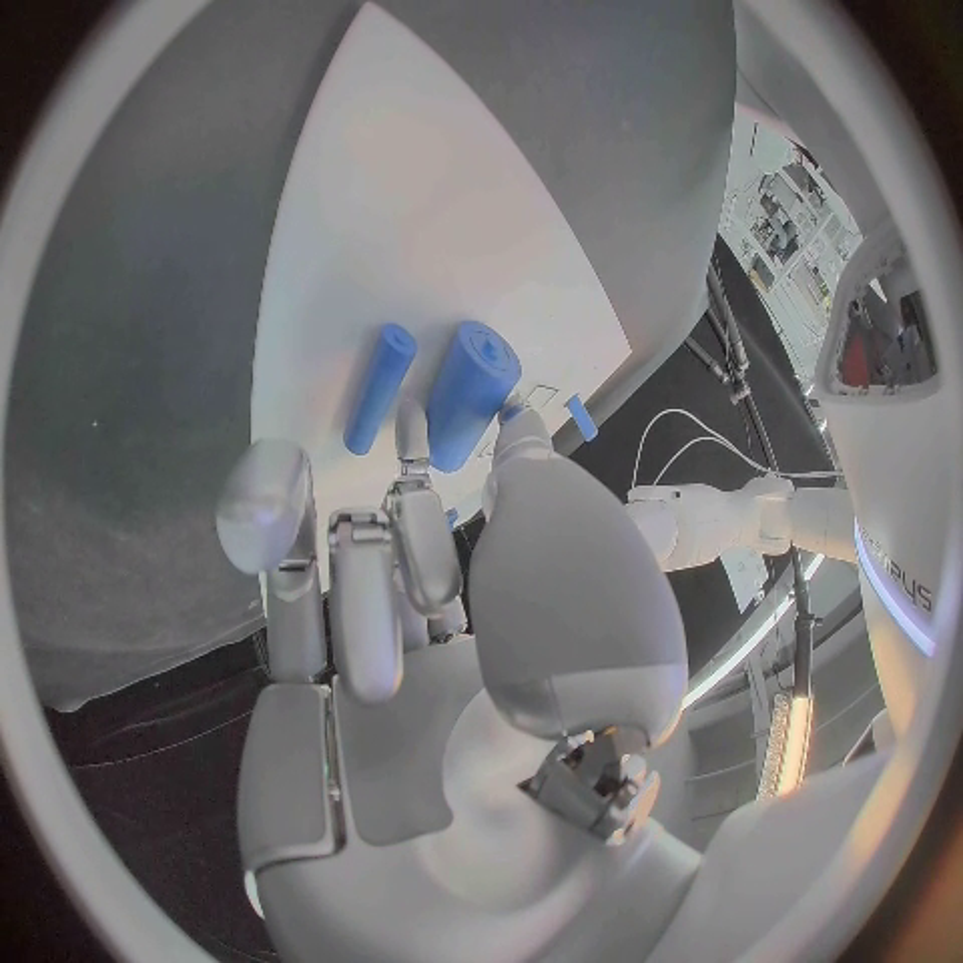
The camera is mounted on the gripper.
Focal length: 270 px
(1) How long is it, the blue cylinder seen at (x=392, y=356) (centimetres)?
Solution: ~5.4 cm
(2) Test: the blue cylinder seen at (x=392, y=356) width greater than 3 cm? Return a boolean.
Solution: False
